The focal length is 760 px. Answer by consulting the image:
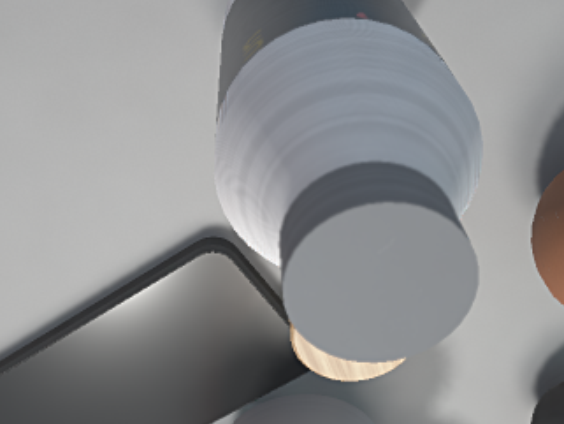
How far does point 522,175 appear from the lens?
254mm

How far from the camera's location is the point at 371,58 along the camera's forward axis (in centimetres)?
13.3

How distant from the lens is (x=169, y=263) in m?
0.259

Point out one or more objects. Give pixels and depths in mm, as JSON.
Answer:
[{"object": "bottle", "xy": [347, 153], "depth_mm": 123}, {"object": "phone", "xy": [125, 375], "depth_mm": 280}]

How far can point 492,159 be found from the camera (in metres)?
0.250

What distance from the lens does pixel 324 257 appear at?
11.3 centimetres

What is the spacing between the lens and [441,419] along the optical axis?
31.0cm

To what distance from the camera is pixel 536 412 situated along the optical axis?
290mm

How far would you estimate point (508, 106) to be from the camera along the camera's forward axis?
24.1 centimetres
